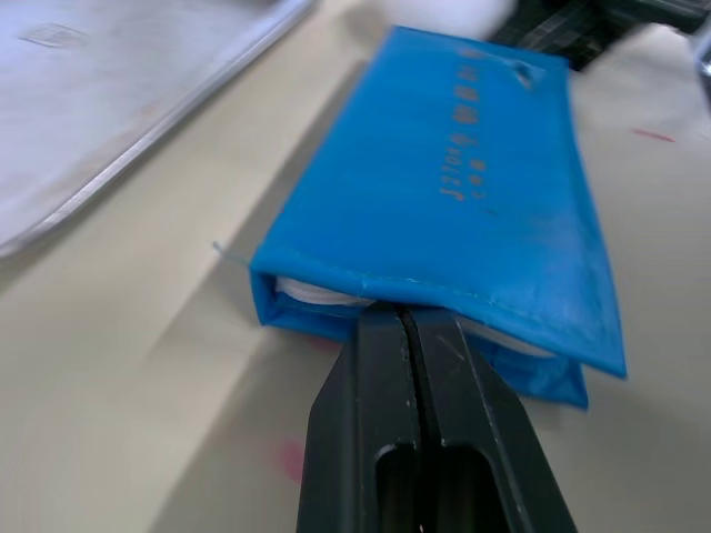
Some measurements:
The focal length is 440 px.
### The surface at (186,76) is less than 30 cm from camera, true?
yep

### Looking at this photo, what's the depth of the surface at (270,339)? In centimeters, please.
10.1 cm

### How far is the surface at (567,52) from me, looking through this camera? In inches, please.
8.6 in

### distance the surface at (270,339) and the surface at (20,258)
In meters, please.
0.062 m

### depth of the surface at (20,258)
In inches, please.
4.0 in

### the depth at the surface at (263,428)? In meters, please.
0.088 m

